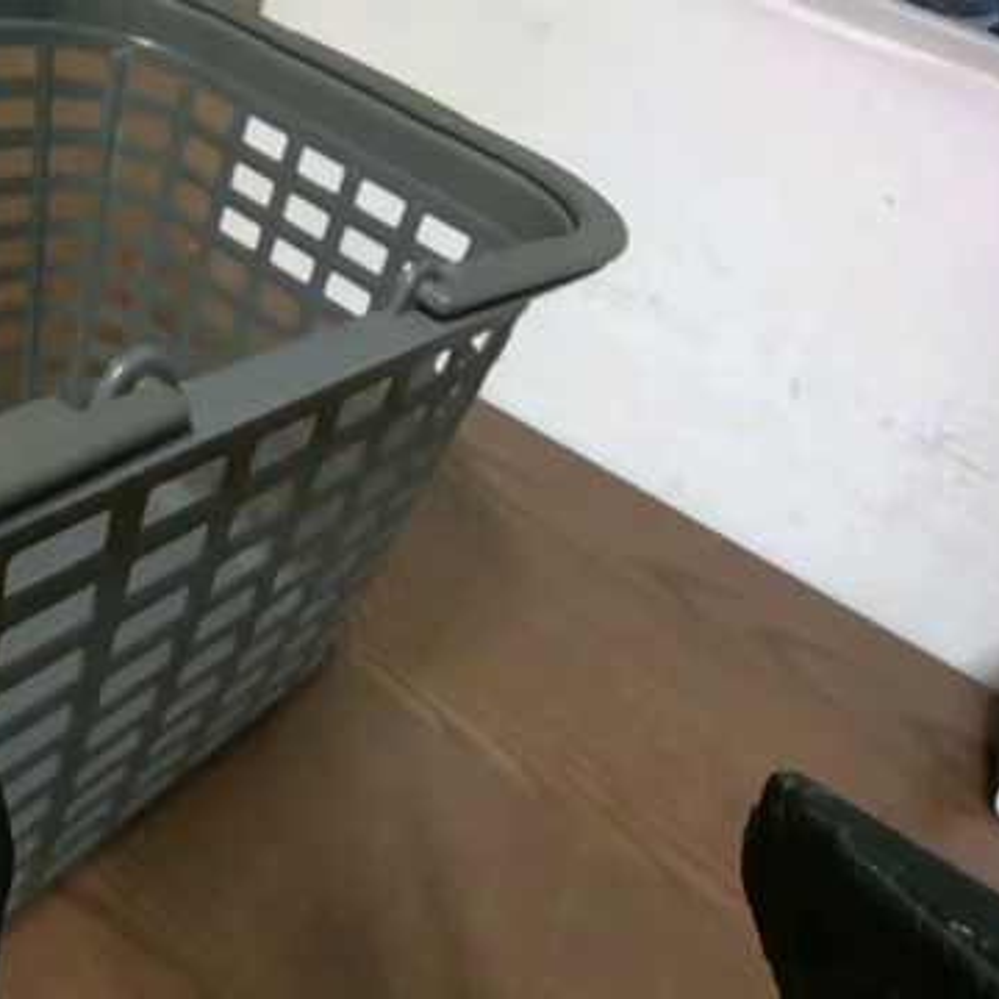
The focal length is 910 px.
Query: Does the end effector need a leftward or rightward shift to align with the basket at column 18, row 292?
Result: left
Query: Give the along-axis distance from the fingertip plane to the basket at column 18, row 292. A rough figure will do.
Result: 16 in
